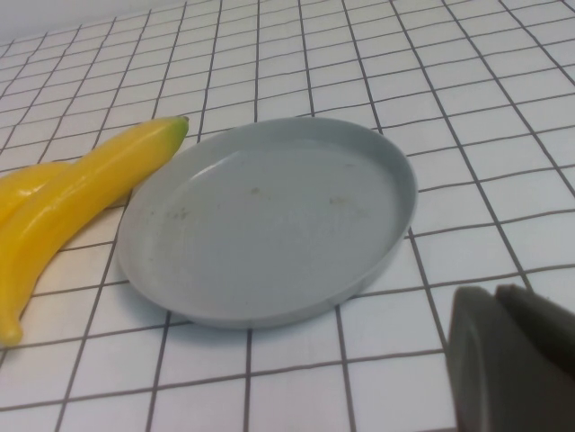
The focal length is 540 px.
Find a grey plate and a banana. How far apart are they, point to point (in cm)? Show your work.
Grey plate: at (274, 218), depth ≈ 34.2 cm
Banana: at (55, 213), depth ≈ 34.1 cm
Difference across the image ≈ 13.7 cm
Depth difference = 34.2 - 34.1 = 0.1 cm
Total distance = sqrt(difference across the image^2 + depth difference^2) = sqrt(13.7^2 + 0.1^2) = 13.7 cm
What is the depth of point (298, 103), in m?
0.451
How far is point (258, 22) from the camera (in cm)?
60.1
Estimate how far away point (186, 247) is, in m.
0.337
